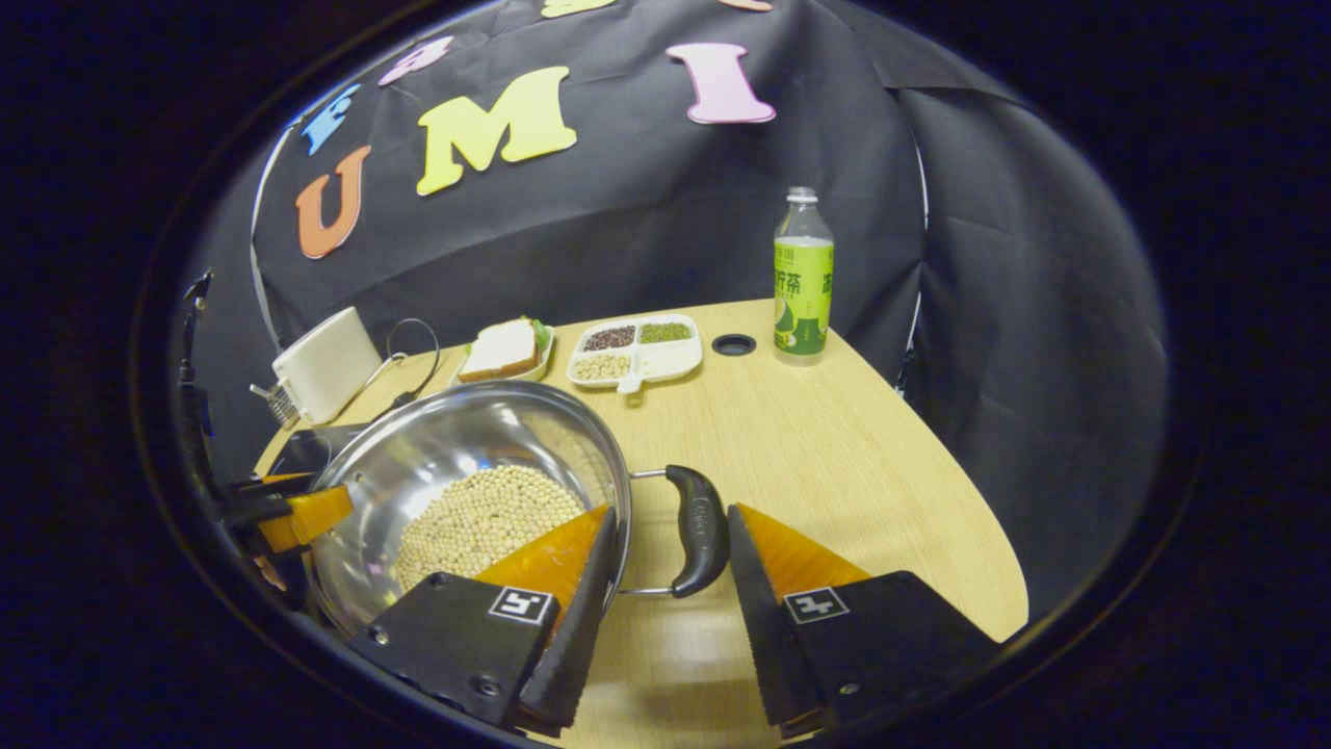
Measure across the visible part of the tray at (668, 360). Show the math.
Physical size ≈ 16.9 cm
Edge pixels: (567, 366), (700, 344)
Size in pixels = sqrt((700 - 567)^2 + (366 - 344)^2) = 135 px
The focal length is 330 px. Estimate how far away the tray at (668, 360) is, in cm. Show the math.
Depth = focal length * physical size / size in pixels = 330 * 16.9 / 135 = 41.3 cm
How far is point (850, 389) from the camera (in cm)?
30.5
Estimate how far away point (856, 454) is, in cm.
23.6
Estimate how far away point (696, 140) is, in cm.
47.7
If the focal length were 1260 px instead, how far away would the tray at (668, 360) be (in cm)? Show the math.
Depth = focal length * physical size / size in pixels = 1260 * 16.9 / 135 = 157.7 cm
